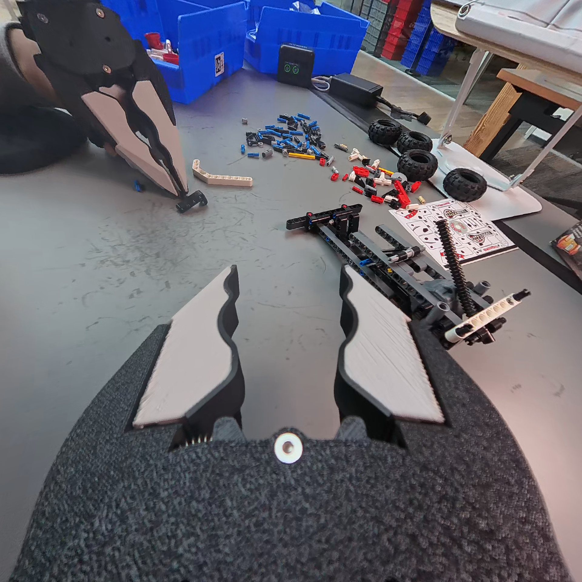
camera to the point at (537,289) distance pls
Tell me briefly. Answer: About 10.7 inches.
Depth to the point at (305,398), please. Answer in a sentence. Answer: That's 6.7 inches.
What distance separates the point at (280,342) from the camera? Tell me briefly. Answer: Roughly 7.6 inches from the viewpoint.
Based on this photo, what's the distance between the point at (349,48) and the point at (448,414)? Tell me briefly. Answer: Best guess: 32.6 inches.
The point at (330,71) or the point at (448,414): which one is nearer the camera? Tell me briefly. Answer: Closer: the point at (448,414)
